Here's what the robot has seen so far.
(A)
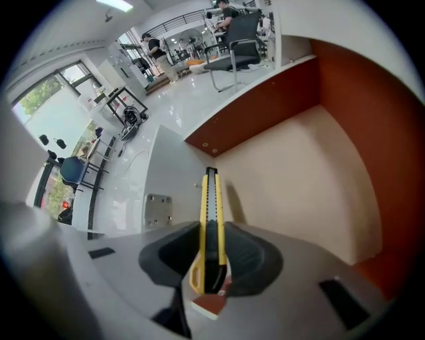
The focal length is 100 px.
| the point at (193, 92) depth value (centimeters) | 149 |
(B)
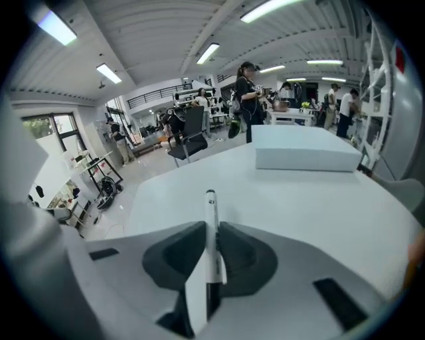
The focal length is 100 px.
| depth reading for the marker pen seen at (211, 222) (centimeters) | 10 |
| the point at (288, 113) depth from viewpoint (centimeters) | 102 |
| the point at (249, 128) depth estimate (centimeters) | 147 |
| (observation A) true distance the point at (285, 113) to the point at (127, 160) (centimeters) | 172 |
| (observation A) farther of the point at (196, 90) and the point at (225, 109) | point at (196, 90) |
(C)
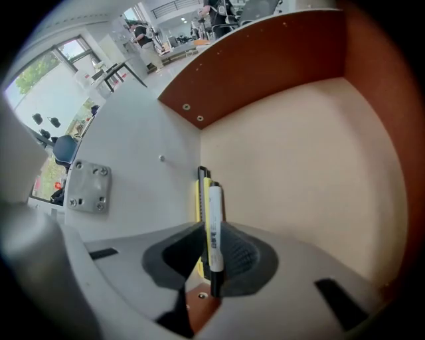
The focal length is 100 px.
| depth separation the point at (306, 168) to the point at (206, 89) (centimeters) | 3 |
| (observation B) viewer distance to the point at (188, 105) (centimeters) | 357 |
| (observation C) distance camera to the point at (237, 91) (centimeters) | 12 |
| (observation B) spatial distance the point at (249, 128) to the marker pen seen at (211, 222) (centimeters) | 165 |
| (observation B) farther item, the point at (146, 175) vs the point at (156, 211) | point at (146, 175) |
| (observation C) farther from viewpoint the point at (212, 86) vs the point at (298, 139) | point at (212, 86) |
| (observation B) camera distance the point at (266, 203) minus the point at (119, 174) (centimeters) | -222 |
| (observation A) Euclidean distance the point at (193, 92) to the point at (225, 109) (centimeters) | 191 |
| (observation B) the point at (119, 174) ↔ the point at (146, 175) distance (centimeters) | 144 |
